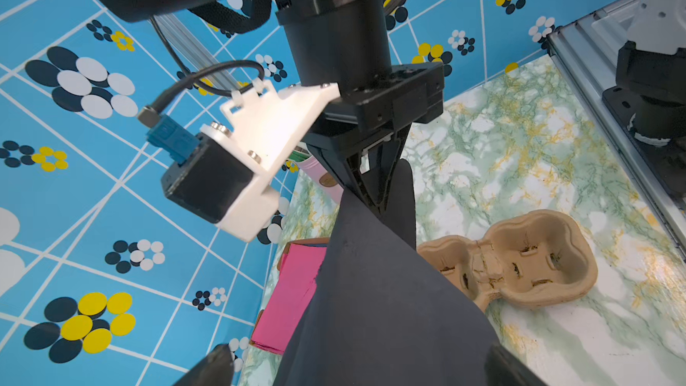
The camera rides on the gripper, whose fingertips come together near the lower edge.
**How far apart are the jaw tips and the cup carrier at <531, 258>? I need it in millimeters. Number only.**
344

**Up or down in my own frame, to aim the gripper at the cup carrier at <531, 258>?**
down

